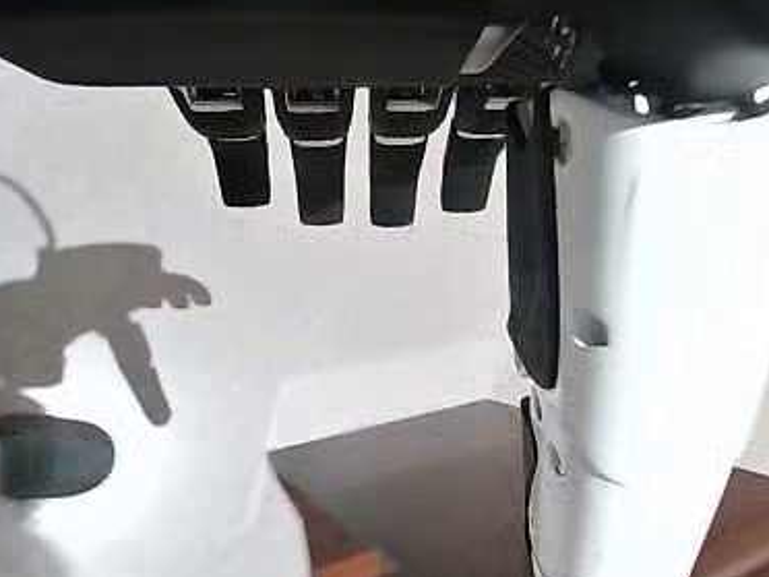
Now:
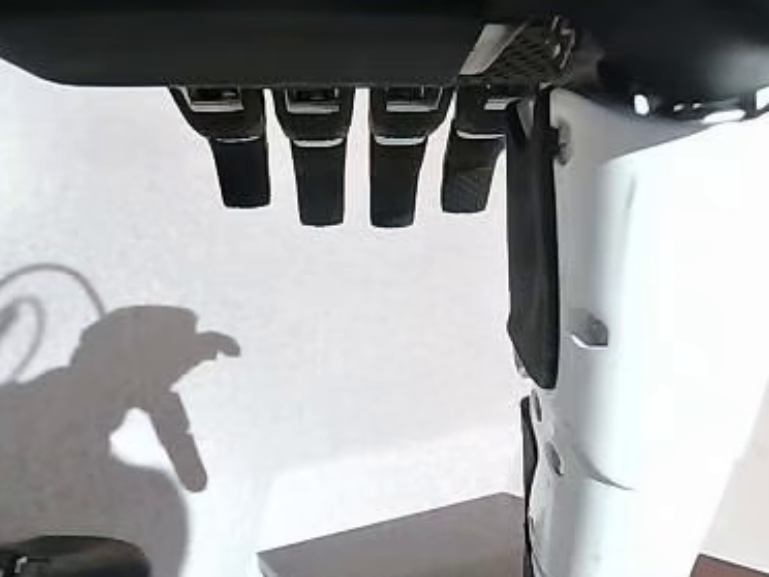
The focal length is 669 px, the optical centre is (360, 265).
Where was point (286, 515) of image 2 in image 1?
[291, 417]
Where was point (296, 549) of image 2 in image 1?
[306, 447]
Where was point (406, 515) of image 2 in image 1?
[399, 417]
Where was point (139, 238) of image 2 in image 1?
[146, 157]
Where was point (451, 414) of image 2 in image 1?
[441, 326]
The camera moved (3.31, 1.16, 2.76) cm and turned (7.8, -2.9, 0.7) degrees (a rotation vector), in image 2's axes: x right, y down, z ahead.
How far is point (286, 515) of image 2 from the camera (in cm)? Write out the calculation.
Match in image 1: (291, 417)
Lens distortion: small
Without the rotation = (291, 417) rotated by (-7.8, 2.9, -0.7) degrees = (325, 516)
Shift in x = 325 - 286 = 39 px
Pixels from centre = 325 - 360 = -35 px
Depth = (focal length · move right - pixels from centre · move ahead) / shift = (669 · 3.31 - (-35) · 2.76) / 39 = (2214.39 - (-96.6)) / 39 = 2310.99 / 39 = 59.3 cm
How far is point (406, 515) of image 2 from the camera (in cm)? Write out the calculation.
Match in image 1: (399, 417)
Lens distortion: small
Without the rotation = (399, 417) rotated by (-7.8, 2.9, -0.7) degrees = (438, 517)
Shift in x = 438 - 406 = 32 px
Pixels from centre = 438 - 360 = 78 px
Depth = (focal length · move right - pixels from centre · move ahead) / shift = (669 · 3.31 - 78 · 2.76) / 32 = (2214.39 - 215.28) / 32 = 1999.11 / 32 = 62.5 cm
